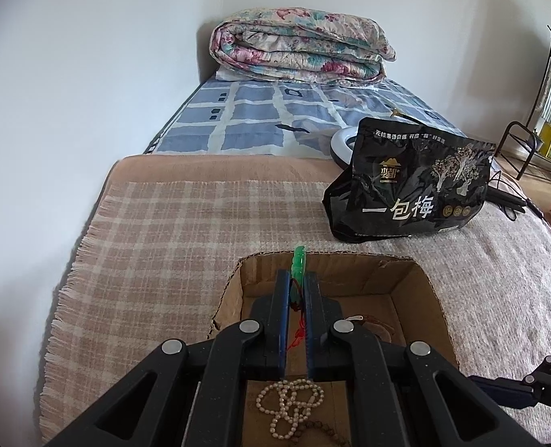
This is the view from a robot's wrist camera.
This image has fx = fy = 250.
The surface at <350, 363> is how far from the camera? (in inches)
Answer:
2.6
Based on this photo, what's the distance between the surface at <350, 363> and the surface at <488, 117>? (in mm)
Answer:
2332
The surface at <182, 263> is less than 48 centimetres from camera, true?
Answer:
Yes
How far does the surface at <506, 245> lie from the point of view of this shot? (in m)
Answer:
0.294
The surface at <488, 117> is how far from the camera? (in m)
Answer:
1.344
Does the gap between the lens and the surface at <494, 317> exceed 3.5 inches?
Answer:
Yes
